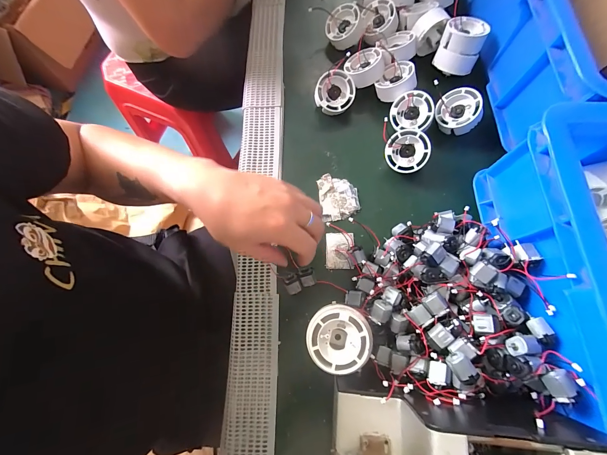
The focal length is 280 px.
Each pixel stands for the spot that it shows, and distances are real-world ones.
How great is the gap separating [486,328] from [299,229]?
199mm

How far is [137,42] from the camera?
0.523m

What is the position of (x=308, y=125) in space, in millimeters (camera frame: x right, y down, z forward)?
(7, -152, 412)

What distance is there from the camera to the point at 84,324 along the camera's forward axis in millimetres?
473

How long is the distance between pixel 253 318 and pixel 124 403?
314 millimetres

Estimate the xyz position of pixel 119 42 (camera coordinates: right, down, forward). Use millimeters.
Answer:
(-356, -359, 539)

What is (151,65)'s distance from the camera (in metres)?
0.580

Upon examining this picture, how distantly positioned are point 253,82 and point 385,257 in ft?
1.070

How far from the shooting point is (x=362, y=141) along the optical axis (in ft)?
1.310

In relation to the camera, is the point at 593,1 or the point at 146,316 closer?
the point at 593,1

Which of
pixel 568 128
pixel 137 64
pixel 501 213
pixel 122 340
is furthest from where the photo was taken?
pixel 137 64

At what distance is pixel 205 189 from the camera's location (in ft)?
0.818

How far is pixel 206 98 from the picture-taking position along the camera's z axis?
0.662 metres

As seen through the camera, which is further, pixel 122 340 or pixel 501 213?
pixel 122 340

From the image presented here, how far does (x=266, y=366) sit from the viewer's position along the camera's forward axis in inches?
13.00

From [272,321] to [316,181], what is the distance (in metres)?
0.194

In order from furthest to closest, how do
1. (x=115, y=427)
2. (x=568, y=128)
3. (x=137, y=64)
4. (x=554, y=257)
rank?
(x=137, y=64) → (x=115, y=427) → (x=554, y=257) → (x=568, y=128)

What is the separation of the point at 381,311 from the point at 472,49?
1.191ft

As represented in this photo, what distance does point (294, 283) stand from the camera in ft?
1.094

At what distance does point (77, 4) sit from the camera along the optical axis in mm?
1180

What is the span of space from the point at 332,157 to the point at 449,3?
29.5 cm

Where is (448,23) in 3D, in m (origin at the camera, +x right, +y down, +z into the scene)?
(0.192, -0.271, 0.369)

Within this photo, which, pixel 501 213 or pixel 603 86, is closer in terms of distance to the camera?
pixel 603 86
